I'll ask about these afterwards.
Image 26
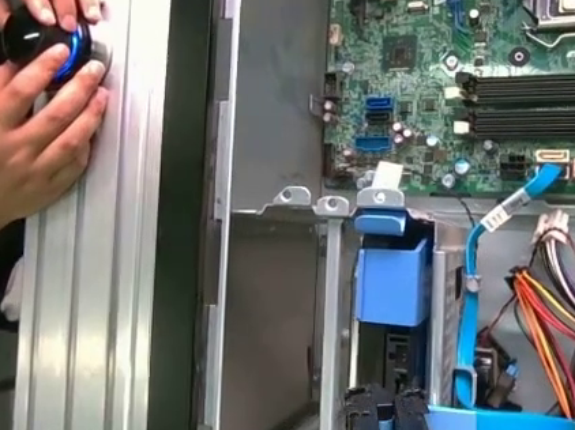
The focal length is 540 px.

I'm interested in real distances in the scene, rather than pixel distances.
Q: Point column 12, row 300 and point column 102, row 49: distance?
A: About 451 mm
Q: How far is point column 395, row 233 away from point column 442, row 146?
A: About 154 mm
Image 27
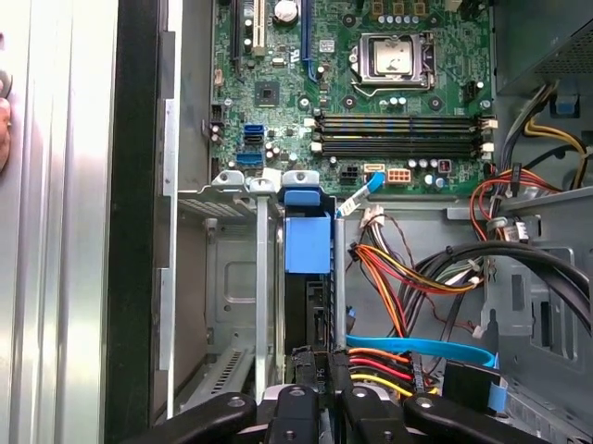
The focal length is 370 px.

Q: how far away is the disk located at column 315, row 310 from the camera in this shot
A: About 175 mm
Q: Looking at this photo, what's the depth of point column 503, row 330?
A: About 269 mm
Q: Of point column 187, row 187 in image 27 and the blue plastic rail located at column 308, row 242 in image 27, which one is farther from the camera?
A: Point column 187, row 187 in image 27
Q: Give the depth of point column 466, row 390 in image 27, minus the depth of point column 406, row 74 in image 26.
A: -209 mm
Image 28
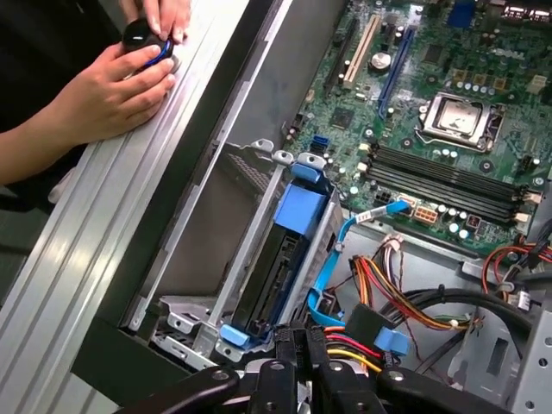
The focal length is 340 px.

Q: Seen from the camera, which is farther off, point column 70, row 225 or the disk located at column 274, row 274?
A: Point column 70, row 225
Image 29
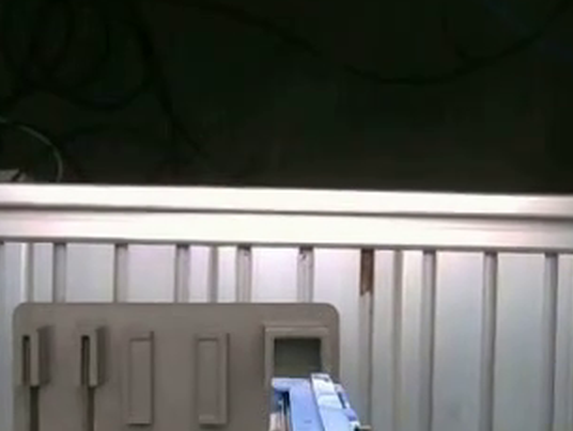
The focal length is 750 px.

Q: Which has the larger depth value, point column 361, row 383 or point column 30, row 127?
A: Point column 30, row 127
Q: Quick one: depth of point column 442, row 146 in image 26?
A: About 321 mm
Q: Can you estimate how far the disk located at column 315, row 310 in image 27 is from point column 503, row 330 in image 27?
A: About 177 mm
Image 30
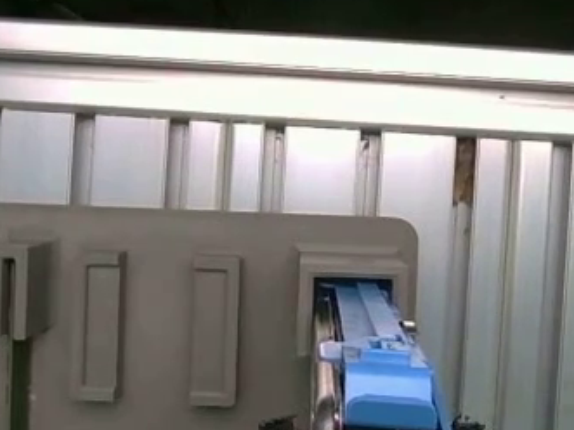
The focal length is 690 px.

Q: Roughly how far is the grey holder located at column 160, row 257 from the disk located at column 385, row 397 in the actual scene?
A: About 164 mm
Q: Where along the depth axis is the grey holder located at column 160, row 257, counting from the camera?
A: About 279 mm
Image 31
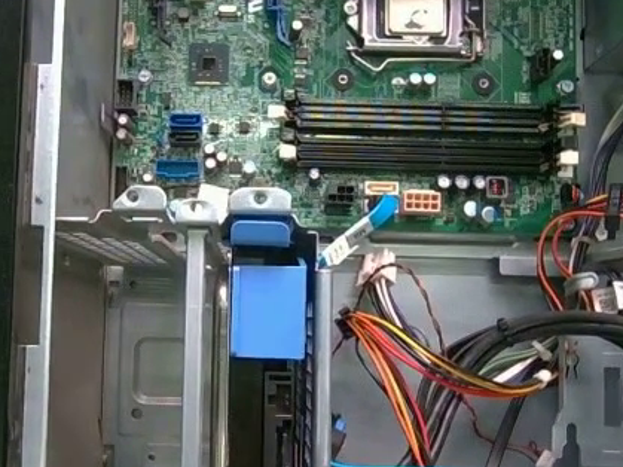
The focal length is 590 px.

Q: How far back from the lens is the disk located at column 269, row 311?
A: About 166 mm
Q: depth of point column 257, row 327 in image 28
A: About 202 mm
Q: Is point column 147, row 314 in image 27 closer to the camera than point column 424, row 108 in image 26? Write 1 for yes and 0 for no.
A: 1
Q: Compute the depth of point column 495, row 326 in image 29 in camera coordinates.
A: About 480 mm
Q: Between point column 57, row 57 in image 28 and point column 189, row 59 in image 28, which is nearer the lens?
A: Point column 189, row 59 in image 28
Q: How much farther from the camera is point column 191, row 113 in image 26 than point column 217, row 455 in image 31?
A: 41 mm
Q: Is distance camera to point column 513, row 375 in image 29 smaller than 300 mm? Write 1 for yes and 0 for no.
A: 0
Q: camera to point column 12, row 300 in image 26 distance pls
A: About 758 mm
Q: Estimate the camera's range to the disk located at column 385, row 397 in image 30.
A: About 132 mm
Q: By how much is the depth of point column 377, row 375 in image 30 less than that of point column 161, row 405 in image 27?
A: 24 mm
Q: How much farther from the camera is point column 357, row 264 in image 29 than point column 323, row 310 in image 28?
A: 181 mm
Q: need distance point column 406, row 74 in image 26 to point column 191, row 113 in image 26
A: About 176 mm
